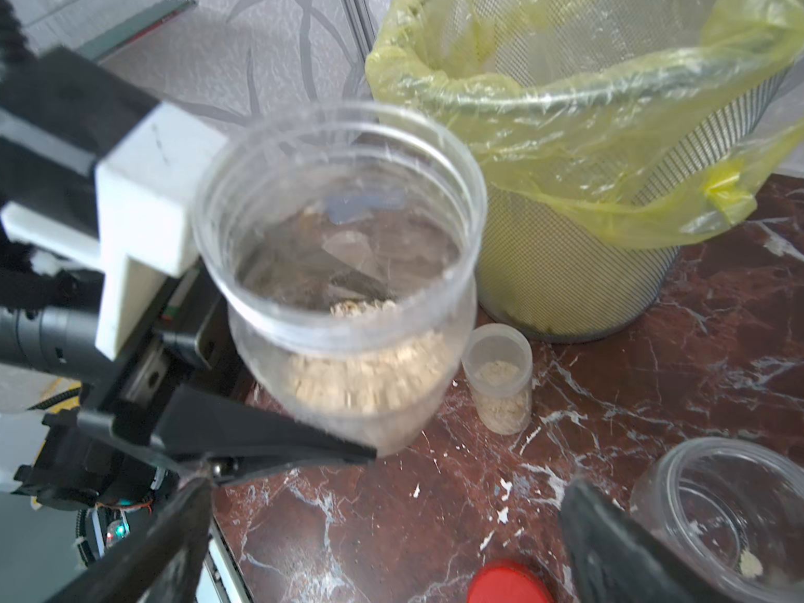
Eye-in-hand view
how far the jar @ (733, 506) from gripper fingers About 34.6 cm.
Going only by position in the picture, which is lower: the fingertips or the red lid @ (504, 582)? The red lid @ (504, 582).
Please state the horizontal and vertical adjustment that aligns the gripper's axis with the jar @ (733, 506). Right: 27.4 cm, down: 17.5 cm.
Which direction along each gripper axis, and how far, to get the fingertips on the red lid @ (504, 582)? Right: 9.4 cm, down: 22.6 cm, forward: 9.1 cm.
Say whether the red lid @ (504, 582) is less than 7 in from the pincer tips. No.
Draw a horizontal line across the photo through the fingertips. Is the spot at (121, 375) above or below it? Above.
